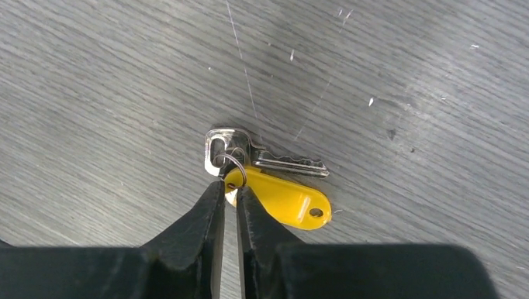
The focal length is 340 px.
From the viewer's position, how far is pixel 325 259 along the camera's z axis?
3.5 centimetres

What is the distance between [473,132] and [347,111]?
0.046 m

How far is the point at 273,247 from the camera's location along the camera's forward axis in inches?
3.19

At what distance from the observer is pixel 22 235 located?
0.613 ft

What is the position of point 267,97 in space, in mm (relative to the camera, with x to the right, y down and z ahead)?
(1, -21, 136)

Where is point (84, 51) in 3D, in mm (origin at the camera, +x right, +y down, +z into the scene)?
(-78, -43, 139)

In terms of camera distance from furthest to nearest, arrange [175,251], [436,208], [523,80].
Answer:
[436,208] > [523,80] > [175,251]

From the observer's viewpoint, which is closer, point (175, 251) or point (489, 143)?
point (175, 251)

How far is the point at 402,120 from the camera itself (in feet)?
0.433

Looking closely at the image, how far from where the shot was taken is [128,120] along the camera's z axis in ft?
0.487

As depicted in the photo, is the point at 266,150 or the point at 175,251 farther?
the point at 266,150

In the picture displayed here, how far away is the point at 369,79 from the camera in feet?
0.420

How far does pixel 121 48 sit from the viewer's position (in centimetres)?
13.7

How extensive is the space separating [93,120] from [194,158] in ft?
0.170

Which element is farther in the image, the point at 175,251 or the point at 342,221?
the point at 342,221

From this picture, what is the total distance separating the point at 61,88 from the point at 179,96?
0.190 feet

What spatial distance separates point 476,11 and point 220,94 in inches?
3.67

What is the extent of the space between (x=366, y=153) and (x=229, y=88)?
0.061 m

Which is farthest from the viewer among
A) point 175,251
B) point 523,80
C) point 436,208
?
point 436,208

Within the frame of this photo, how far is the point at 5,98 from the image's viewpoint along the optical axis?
0.154 metres

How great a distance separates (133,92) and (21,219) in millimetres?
114

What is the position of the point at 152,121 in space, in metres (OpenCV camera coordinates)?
(-0.050, -0.012, 0.147)

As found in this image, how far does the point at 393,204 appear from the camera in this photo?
0.145 m
